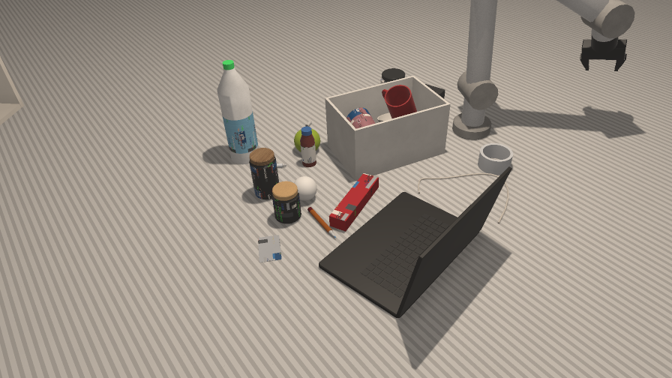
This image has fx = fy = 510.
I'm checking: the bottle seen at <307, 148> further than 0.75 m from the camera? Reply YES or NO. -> YES.
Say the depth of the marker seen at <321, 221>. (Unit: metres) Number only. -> 1.30
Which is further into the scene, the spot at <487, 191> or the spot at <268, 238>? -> spot at <268, 238>
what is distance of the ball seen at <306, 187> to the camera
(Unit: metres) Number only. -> 1.34
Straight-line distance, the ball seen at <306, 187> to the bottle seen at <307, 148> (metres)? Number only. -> 0.17
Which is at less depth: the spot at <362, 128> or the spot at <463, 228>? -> spot at <463, 228>
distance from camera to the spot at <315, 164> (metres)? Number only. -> 1.51
